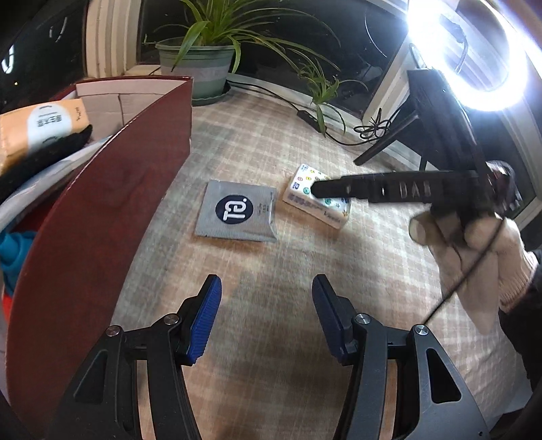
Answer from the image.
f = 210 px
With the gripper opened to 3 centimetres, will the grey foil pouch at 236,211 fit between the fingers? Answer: No
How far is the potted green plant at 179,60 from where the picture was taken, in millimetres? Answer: 168 millimetres
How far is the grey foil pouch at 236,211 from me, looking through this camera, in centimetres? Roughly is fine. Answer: 20 centimetres
